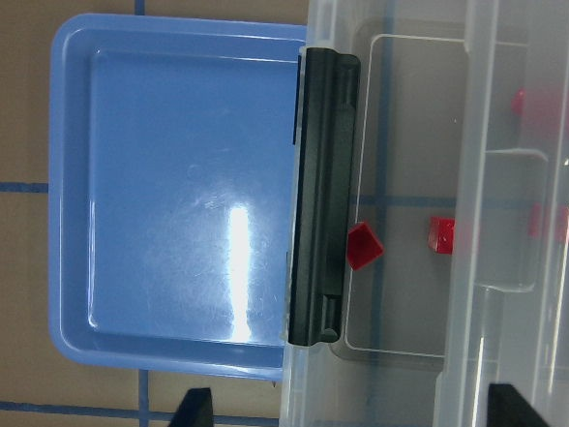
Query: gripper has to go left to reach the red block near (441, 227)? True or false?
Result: False.
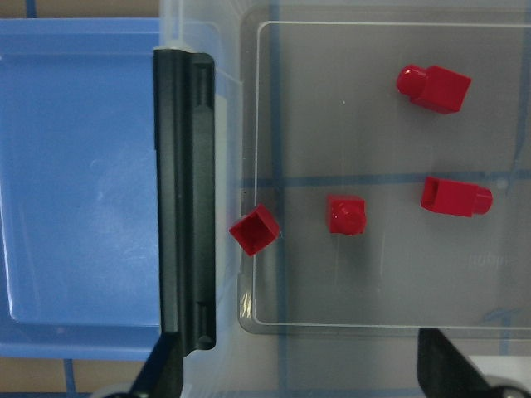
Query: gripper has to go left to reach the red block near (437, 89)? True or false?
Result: False.
